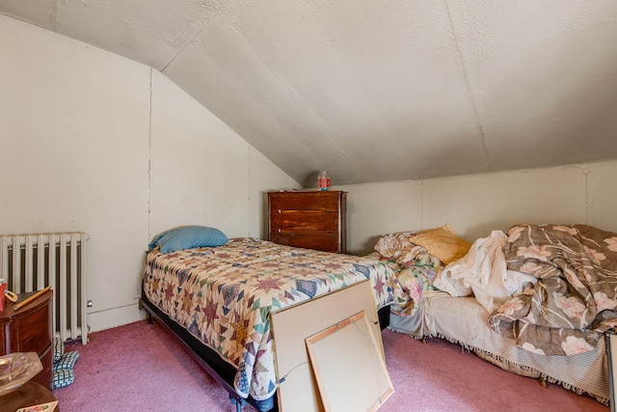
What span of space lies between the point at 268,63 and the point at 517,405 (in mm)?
2814

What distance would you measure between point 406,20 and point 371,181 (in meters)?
2.00

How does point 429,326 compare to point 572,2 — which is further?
point 429,326

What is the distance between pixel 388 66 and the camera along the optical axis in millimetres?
1821

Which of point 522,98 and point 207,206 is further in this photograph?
point 207,206

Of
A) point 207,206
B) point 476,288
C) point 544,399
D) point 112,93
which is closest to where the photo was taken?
point 544,399

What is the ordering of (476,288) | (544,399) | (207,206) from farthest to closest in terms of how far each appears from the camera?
1. (207,206)
2. (476,288)
3. (544,399)

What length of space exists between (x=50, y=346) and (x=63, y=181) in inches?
54.7

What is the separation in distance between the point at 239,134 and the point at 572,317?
3.42 metres

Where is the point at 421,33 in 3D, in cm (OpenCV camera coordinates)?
(68, -104, 155)

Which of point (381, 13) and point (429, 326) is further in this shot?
point (429, 326)

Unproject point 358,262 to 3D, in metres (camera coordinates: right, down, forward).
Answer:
(0.37, 0.43, 1.94)

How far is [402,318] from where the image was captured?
7.34 feet

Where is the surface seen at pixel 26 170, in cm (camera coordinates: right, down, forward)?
(-221, -28, 203)

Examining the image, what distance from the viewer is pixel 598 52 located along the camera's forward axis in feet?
4.53

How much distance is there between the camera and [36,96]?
207 centimetres

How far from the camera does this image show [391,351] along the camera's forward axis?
6.52 ft

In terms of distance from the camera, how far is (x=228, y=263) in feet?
6.38

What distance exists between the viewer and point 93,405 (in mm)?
1445

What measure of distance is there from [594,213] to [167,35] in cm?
374

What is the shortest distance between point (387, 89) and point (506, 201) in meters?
1.57

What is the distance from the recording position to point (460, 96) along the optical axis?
1856 mm

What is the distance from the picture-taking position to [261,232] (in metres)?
3.66
